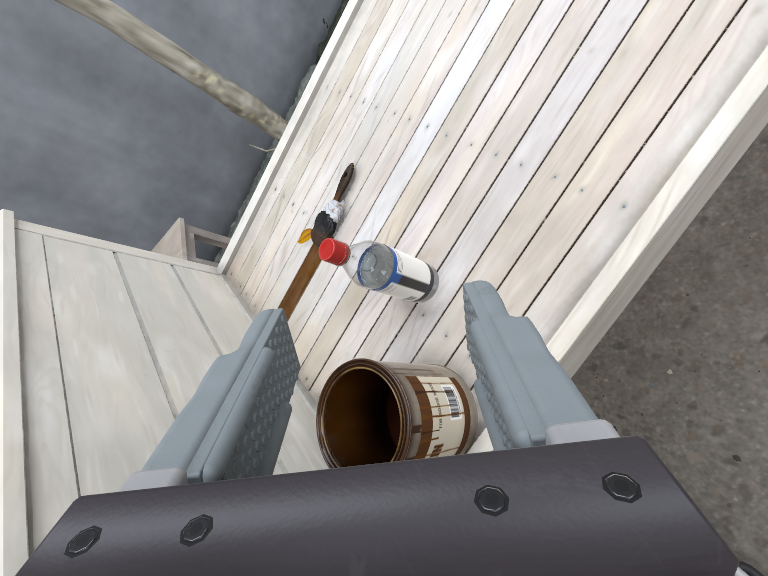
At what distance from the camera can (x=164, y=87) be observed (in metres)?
1.710

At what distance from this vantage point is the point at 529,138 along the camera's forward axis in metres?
0.660

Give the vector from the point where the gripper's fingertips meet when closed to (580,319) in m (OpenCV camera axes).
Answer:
(0.270, 0.028, 0.385)

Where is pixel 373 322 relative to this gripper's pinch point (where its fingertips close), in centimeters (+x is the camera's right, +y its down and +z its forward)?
(-1.9, 5.5, 64.5)

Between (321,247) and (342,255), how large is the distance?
33mm

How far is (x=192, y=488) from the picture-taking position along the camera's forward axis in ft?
0.214

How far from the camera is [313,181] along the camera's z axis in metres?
1.015

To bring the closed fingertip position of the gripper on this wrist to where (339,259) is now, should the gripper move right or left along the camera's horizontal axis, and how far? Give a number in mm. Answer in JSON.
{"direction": "left", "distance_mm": 60}

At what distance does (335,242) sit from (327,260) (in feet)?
0.090

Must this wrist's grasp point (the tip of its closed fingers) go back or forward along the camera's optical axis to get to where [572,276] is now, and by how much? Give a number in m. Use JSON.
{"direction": "forward", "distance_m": 0.423}

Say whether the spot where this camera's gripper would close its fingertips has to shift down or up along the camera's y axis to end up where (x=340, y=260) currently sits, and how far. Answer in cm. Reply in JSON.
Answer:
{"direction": "up", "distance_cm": 5.4}

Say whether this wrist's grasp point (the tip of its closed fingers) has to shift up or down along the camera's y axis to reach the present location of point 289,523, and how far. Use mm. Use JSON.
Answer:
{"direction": "down", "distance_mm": 19}

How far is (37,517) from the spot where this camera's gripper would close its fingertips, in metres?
0.490

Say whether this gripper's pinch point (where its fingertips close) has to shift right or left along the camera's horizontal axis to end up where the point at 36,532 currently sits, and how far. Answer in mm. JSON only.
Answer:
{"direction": "left", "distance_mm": 346}

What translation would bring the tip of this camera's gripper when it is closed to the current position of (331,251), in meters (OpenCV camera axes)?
(-0.070, -0.066, 0.393)

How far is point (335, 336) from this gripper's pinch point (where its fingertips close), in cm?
71.9

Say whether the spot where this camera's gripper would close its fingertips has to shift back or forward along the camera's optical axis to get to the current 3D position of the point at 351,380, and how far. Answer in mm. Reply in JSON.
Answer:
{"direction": "forward", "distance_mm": 466}

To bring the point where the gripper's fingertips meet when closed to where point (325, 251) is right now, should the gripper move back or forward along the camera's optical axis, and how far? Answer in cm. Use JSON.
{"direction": "forward", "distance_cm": 40.1}

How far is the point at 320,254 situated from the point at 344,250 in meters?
0.035

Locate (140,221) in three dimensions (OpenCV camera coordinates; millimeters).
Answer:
(-1191, -325, 1932)
